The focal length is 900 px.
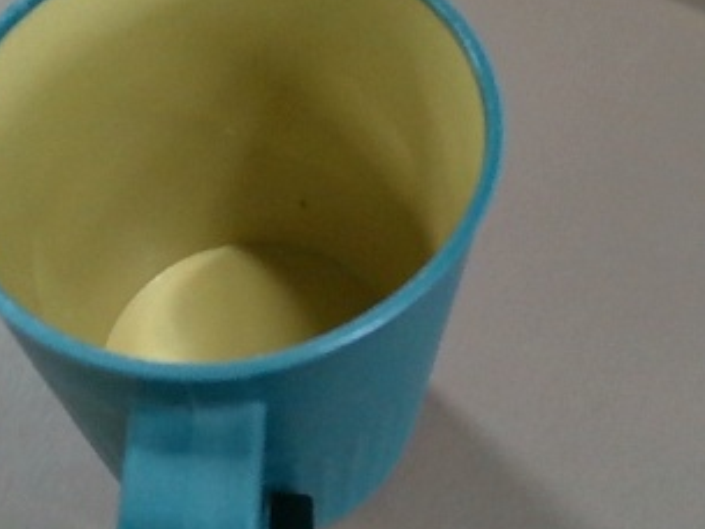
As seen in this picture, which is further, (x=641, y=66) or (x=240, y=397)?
(x=641, y=66)

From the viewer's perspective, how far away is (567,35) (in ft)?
0.98

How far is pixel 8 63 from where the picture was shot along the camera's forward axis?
133 mm

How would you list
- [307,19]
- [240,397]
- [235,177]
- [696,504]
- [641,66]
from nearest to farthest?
[240,397], [307,19], [235,177], [696,504], [641,66]

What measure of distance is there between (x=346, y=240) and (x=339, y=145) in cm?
2.9

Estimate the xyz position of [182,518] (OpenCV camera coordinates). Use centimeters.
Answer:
(-2.1, 3.0, 10.7)

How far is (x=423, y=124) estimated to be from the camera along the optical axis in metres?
0.15

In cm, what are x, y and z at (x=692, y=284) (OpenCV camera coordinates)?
(8.9, 0.5, 24.4)

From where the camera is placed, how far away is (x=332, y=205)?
186mm

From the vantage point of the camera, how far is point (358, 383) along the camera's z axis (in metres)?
0.12

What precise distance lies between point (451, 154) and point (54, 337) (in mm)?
68

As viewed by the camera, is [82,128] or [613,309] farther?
[613,309]

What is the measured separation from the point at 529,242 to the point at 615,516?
3.03 inches

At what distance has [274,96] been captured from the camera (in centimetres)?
16.6

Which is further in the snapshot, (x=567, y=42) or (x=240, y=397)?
(x=567, y=42)

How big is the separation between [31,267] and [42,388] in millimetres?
96

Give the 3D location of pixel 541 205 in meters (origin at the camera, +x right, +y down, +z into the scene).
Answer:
(0.053, -0.017, 0.260)

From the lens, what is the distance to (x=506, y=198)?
26.2cm

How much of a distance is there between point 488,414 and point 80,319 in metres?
0.10

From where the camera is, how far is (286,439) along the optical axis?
125 millimetres

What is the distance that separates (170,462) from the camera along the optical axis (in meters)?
0.11

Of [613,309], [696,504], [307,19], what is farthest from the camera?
[613,309]

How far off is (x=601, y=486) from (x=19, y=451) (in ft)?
0.47
